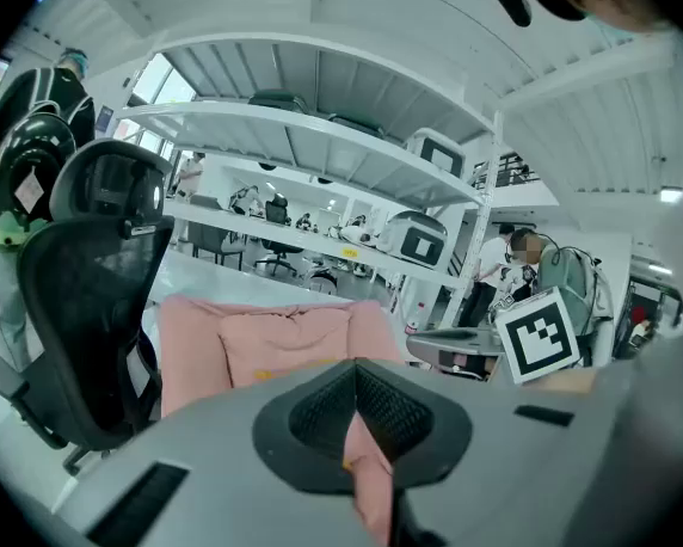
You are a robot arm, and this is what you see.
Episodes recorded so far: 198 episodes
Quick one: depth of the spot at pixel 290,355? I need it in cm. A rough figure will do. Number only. 43
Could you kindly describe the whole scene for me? This is a wide-angle view of a bright indoor workspace with a large white shelving unit in the middle. A pink padded item and a black office chair are in front of it, and a square black-and-white marker is on the right. Several people and more chairs can be seen around the room, and parts of the gripper fill the bottom of the view.
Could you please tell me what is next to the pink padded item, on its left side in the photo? A black office chair is to the left of the pink padded item.
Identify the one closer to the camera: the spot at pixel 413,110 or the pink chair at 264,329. pink chair at 264,329
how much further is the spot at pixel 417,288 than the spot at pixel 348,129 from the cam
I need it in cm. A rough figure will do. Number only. 71
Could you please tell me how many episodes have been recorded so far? So far, 198 episodes have been recorded.
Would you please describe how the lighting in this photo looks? The scene is brightly lit, with a pale, slightly cool greenish tint.
